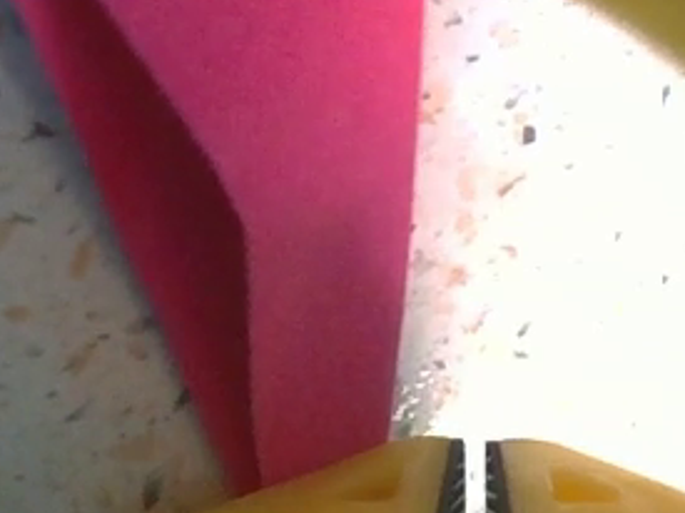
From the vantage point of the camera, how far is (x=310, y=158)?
0.249ft

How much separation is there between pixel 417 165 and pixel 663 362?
0.056 metres

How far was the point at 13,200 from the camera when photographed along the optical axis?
0.219 ft

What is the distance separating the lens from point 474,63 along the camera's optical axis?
8.6cm

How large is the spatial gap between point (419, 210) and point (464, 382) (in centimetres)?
2.2

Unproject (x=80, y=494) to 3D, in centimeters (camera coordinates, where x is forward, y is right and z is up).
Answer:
(7.9, -1.9, -1.8)

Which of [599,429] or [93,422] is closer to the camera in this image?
[93,422]

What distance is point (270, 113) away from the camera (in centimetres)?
7.2

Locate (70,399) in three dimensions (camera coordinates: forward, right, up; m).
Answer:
(0.075, -0.019, -0.010)

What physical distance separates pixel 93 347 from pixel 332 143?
0.023 meters

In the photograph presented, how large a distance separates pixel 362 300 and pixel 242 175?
0.018 metres

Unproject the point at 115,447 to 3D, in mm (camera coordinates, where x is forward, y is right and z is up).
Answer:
(79, -17, -14)

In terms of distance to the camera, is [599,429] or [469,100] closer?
[469,100]

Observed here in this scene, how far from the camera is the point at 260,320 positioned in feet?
0.261

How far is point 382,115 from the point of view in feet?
0.257

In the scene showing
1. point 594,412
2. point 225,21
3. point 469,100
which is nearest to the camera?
point 225,21

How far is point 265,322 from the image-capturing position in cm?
8.0

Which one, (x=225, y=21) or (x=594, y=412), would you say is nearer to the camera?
(x=225, y=21)

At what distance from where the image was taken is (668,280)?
119 millimetres

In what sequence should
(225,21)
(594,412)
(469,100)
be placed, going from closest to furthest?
(225,21)
(469,100)
(594,412)

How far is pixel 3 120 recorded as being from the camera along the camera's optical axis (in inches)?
2.53

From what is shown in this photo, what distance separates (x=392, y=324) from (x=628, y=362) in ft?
0.144
